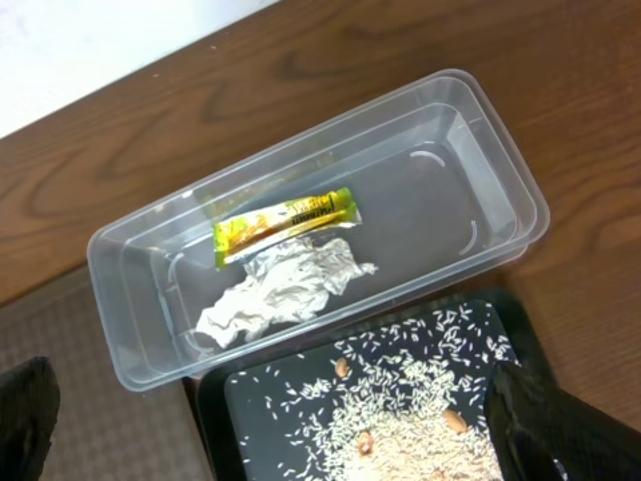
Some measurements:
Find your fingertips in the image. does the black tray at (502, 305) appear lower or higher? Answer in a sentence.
The black tray at (502, 305) is higher in the image.
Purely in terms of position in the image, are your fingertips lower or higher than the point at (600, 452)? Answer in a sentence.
In the image, the fingertips appear higher than the point at (600, 452).
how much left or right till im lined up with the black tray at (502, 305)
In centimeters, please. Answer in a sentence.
To be in line with the black tray at (502, 305), the fingertips should slide 19.3 cm right.
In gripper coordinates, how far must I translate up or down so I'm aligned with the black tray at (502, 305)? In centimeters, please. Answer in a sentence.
The up/down move of the end effector in its own frame that lines it up with the black tray at (502, 305) is 12.5 cm down.
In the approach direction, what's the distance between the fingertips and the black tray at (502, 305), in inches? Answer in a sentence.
Counting only the direction the gripper points, the black tray at (502, 305) is ahead of the jaw tips by 9.0 in.
